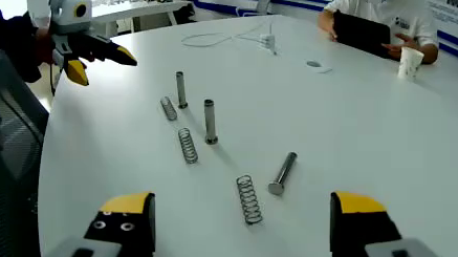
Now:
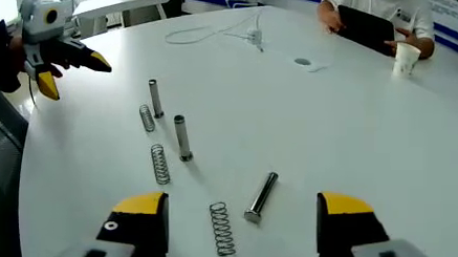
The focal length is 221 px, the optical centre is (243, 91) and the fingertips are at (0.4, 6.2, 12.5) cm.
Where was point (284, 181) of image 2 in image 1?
[301, 162]
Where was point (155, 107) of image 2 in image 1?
[180, 98]
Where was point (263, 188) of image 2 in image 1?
[285, 164]
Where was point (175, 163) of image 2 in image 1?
[201, 145]
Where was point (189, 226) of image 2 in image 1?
[214, 200]
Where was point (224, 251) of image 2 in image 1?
[251, 219]
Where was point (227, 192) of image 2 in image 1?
[251, 170]
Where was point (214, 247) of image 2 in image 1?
[240, 216]
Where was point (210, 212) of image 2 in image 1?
[236, 184]
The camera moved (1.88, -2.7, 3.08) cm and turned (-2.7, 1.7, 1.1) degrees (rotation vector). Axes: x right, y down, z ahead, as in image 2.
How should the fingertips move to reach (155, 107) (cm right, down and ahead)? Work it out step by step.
Match in image 1: (180, 98)
Lens distortion: too large to triangulate
Depth ≈ 30.6 cm
Right of the camera ≈ -12.9 cm
Down from the camera ≈ 2.4 cm
From the fingertips = (right, down, depth) − fingertips = (-12.9, 2.4, 30.6) − (0.4, 6.2, 12.5) = (-13.3, -3.8, 18.1) cm
Is that point where the fingertips would close? no
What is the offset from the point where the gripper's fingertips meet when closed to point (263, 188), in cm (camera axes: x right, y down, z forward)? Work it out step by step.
Match in image 1: (285, 164)
Lens distortion: too large to triangulate
Depth ≈ 20.6 cm
Right of the camera ≈ 2.0 cm
Down from the camera ≈ 9.7 cm
From the fingertips = (right, down, depth) − fingertips = (2.0, 9.7, 20.6) − (0.4, 6.2, 12.5) = (1.6, 3.5, 8.1) cm
Is that point where the fingertips would close? no
